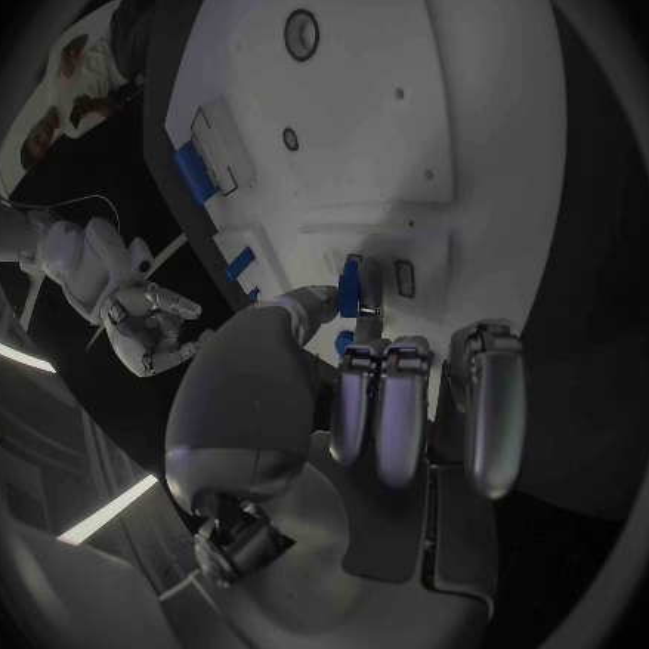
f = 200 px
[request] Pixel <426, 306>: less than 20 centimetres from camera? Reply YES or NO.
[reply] YES
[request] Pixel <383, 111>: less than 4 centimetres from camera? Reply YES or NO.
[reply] NO
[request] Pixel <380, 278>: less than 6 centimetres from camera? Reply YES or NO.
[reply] NO
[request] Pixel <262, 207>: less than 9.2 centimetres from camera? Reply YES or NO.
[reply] NO
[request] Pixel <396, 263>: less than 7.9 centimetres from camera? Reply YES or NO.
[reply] NO
